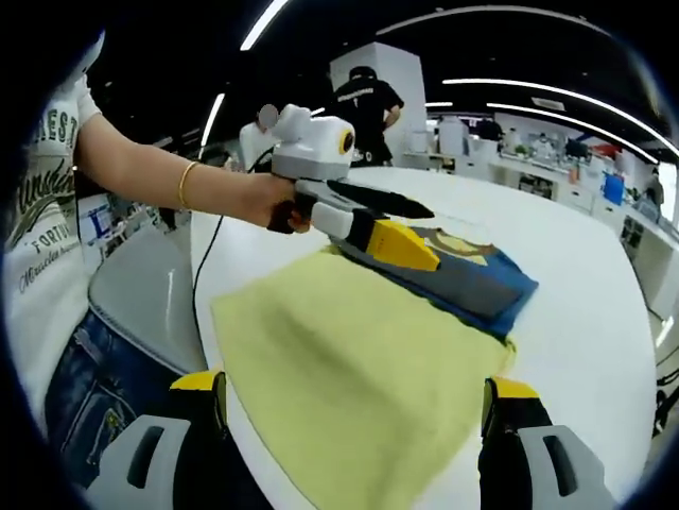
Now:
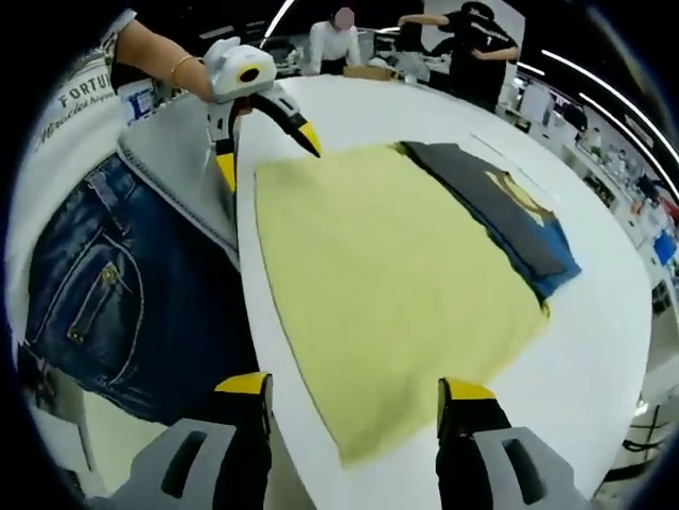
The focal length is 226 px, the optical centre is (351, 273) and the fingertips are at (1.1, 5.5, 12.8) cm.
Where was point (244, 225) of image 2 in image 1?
[213, 364]
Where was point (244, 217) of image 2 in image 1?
[211, 356]
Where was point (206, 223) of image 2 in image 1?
[181, 368]
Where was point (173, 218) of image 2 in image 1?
[152, 367]
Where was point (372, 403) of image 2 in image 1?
[360, 489]
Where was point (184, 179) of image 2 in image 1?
[152, 327]
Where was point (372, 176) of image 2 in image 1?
[312, 288]
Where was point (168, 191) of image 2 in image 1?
[139, 342]
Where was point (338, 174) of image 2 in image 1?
[283, 291]
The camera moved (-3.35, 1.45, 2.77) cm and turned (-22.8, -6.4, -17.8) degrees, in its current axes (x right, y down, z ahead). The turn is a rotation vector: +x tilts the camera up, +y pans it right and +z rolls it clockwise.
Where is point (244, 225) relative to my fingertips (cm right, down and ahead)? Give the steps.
Same point in image 1: (213, 364)
Lens distortion: too large to triangulate
Depth by eye ~ 22.6 cm
Right of the camera ~ -11.8 cm
Down from the camera ~ -5.3 cm
Offset = (right, down, depth) - fingertips = (-11.8, -5.3, 22.6) - (1.1, 5.5, 12.8) = (-12.9, -10.8, 9.8) cm
Between the fingers? no
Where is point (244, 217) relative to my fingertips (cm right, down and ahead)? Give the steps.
Same point in image 1: (211, 356)
Lens distortion: too large to triangulate
Depth by eye ~ 23.3 cm
Right of the camera ~ -12.3 cm
Down from the camera ~ -6.5 cm
Offset = (right, down, depth) - fingertips = (-12.3, -6.5, 23.3) - (1.1, 5.5, 12.8) = (-13.4, -12.0, 10.5) cm
Between the fingers? no
